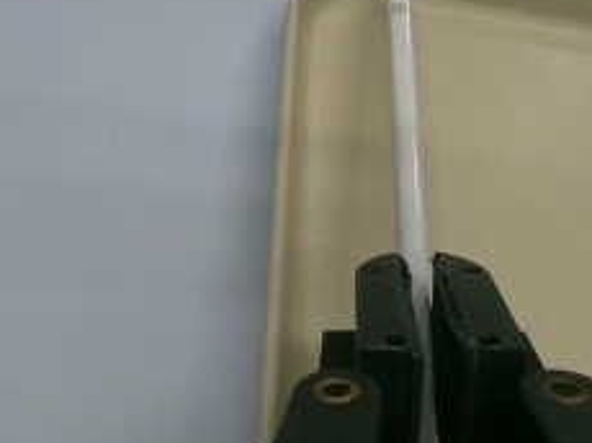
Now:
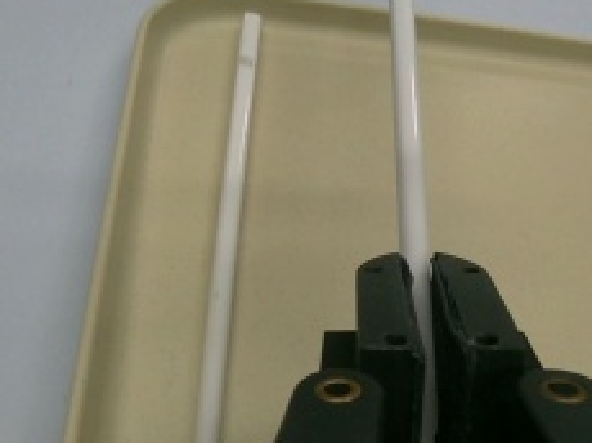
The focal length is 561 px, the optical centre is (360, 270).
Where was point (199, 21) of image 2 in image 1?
out of view
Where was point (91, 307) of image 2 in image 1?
[266, 359]
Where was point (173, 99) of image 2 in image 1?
[324, 82]
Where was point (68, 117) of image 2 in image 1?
[206, 99]
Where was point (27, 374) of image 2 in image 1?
[179, 429]
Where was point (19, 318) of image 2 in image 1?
[166, 354]
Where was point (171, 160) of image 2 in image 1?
[326, 160]
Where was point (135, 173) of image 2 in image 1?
[290, 176]
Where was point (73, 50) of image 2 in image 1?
[207, 16]
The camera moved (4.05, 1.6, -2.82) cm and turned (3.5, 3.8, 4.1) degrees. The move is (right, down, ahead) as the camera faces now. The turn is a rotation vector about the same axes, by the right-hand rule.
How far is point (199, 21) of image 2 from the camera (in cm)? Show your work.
Match in image 1: out of view, so can't triangulate
Estimated depth ≈ 21.8 cm
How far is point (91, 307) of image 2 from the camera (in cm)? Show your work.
Match in image 1: (266, 359)
Lens distortion: small
Without the rotation = (266, 359) rotated by (-3.5, -3.8, -4.1) degrees = (234, 404)
Parallax in x = 234 - 91 = 143 px
Pixels from centre = 234 - 360 = -126 px
Depth = (focal length * move right - pixels from centre * move ahead) / parallax = (561 * 4.05 - (-126) * (-2.82)) / 143 = (2272.05 - 355.32) / 143 = 1916.73 / 143 = 13.4 cm
